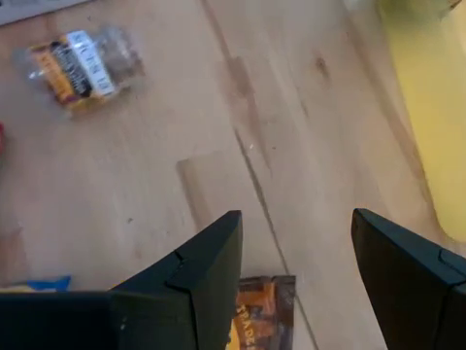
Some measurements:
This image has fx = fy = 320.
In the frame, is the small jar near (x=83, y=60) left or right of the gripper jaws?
left

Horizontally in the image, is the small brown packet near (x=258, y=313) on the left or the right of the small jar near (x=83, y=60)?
right

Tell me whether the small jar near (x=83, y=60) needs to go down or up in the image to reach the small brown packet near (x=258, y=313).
down

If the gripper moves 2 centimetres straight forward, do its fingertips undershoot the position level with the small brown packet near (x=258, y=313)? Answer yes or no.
yes

